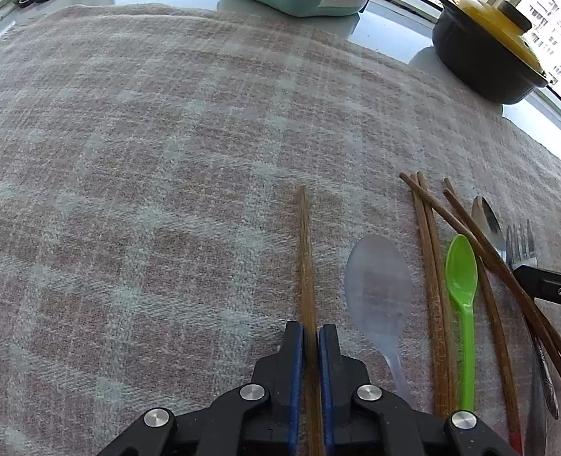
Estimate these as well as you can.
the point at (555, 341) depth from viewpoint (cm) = 13.3
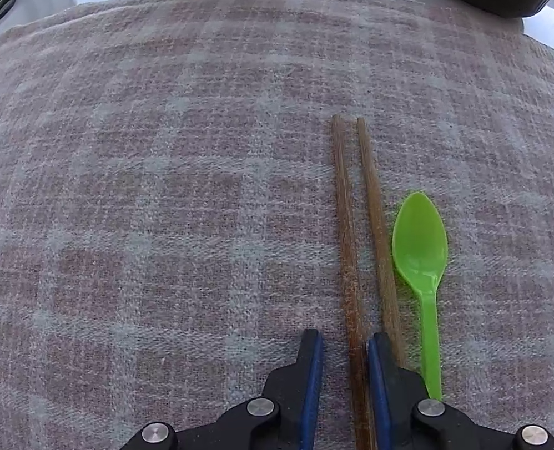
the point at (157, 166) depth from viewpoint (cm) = 15.5
